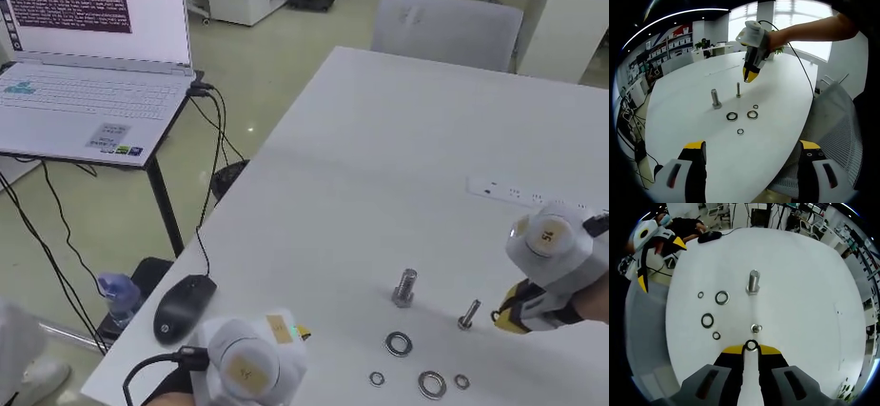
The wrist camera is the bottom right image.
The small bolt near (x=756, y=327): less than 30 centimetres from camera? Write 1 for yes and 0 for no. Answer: 1
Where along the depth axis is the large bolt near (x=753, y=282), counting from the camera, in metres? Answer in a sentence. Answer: Seen from the camera, the large bolt near (x=753, y=282) lies at a depth of 0.168 metres.
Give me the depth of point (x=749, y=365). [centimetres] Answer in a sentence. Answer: The estimated depth of point (x=749, y=365) from the camera is 16.4 centimetres.
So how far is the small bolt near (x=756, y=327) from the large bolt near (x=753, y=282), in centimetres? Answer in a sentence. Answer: The distance from the small bolt near (x=756, y=327) to the large bolt near (x=753, y=282) is 9.4 centimetres.
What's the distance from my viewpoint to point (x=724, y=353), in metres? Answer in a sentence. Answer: The camera sees point (x=724, y=353) at a depth of 0.076 metres.
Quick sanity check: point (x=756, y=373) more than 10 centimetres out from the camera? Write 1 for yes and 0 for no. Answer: 1
